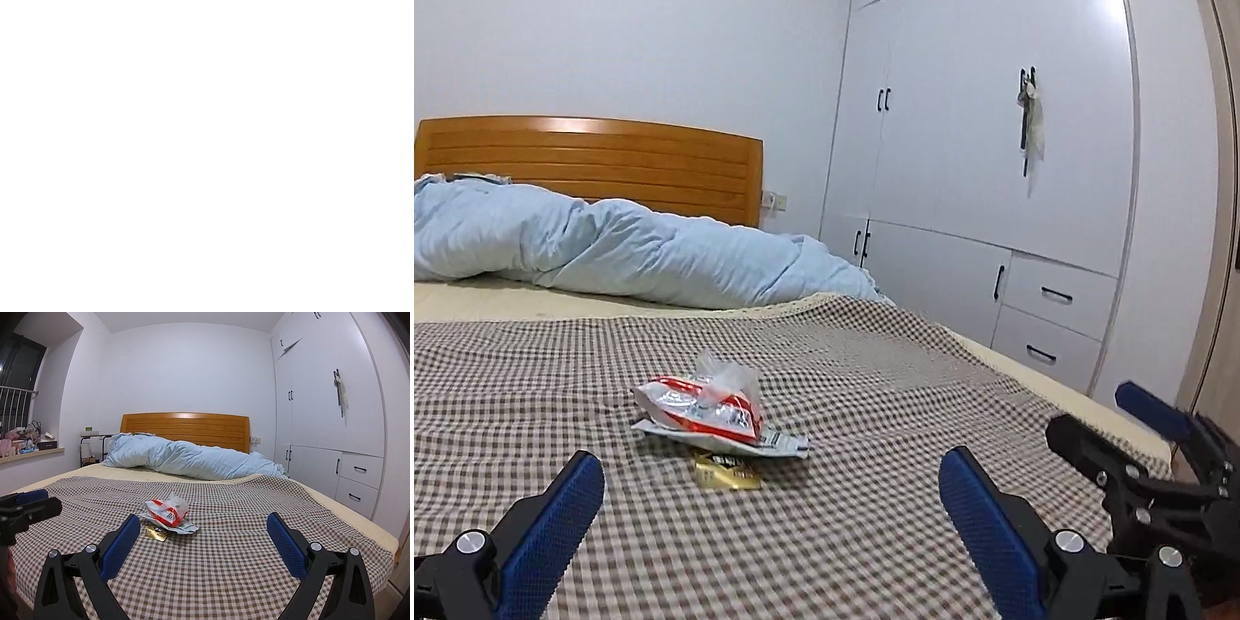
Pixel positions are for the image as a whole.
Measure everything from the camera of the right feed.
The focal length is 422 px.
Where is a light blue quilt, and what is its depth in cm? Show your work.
Position in the image: (612, 246)
Opposite edges: (631, 298), (639, 204)
Apparent span = √((639 − 631)² + (298 − 204)²) = 94 px
True span ≈ 21.5 cm
Distance = focal length × true span / apparent span = 422 × 21.5 / 94 = 96.5 cm
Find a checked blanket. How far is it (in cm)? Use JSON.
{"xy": [434, 424], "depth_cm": 34.1}
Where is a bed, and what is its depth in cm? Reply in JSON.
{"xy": [1035, 376], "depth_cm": 79.1}
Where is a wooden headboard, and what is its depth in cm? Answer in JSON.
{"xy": [585, 157], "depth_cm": 167.1}
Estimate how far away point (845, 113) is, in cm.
212.7
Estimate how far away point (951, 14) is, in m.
1.340
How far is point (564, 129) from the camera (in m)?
1.590
